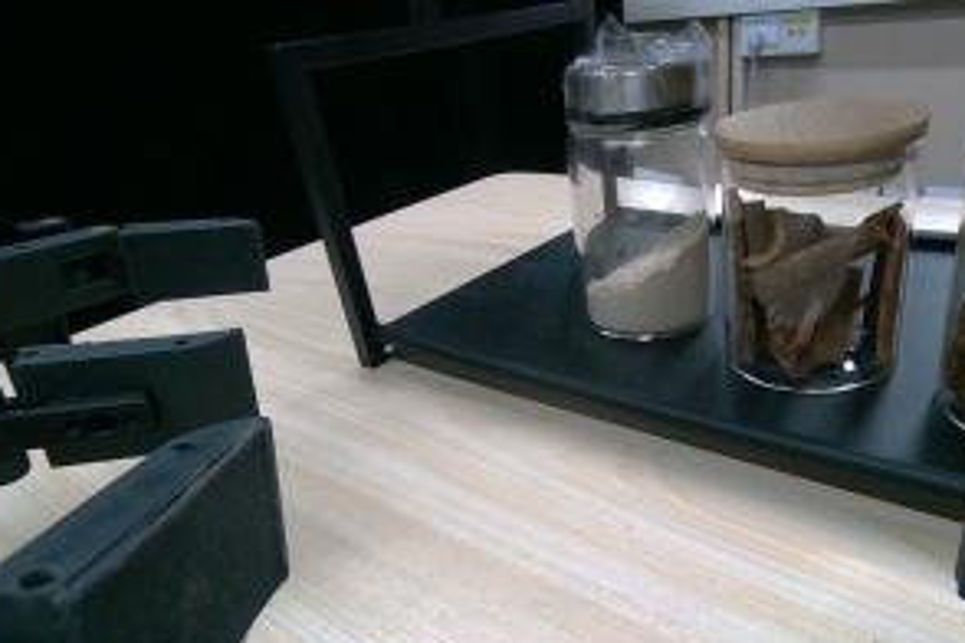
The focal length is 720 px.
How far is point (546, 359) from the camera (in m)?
0.300
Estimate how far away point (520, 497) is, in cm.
23.7
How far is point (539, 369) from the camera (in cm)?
28.2
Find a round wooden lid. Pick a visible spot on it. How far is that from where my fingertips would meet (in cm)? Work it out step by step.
Where the fingertips would meet: pixel (607, 435), depth ≈ 11.2 cm
Round wooden lid: pixel (825, 132), depth ≈ 21.8 cm
Forward = object depth - fingertip depth = 21.8 - 11.2 = 10.6 cm
Right of the fingertips ≈ 7.6 cm
Down from the fingertips ≈ -8.7 cm
Straight-line distance = √(forward² + right² + down²) = √(10.6² + 7.6² + (-8.7)²) = 15.7 cm
